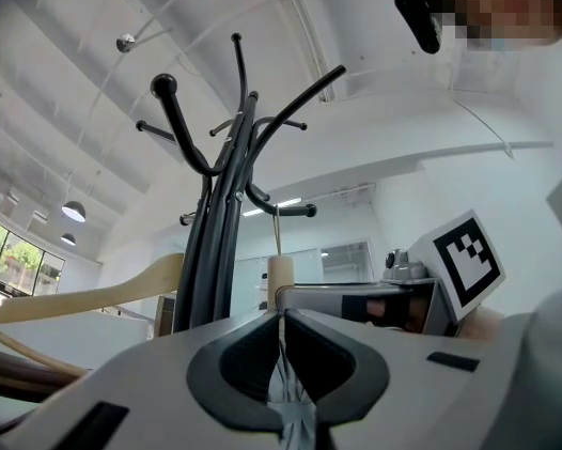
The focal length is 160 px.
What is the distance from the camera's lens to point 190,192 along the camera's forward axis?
2063 mm

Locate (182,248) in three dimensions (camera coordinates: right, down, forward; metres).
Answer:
(-2.026, 0.467, 2.984)

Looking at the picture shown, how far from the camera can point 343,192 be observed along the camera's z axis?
9.709ft

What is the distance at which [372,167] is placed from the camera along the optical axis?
3.716 feet

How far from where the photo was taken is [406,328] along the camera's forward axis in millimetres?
93

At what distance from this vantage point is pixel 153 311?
1949mm

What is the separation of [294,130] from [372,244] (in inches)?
85.80

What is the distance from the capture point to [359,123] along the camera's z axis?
1.352m

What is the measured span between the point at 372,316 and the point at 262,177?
4.930ft

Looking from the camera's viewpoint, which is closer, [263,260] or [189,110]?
[189,110]

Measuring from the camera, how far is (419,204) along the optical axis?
1162 millimetres

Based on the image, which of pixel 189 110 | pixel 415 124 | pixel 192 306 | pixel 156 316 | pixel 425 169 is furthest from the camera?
pixel 189 110

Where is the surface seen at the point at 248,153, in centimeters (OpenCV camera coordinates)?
(-4.2, -9.3, 19.7)

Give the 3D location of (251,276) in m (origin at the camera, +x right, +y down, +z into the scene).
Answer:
(-0.610, 1.061, 3.205)

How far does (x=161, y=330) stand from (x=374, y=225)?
3529 millimetres

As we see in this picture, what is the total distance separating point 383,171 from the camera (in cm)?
115.8

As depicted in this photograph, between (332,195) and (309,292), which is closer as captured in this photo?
(309,292)

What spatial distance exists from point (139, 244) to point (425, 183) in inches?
163.64

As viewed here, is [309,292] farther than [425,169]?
No

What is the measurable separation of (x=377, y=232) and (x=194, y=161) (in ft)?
10.053

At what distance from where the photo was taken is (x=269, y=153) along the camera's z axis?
1.634m

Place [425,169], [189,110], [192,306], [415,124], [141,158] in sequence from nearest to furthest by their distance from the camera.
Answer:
[192,306], [425,169], [415,124], [189,110], [141,158]

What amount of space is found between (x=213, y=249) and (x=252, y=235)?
3426 mm
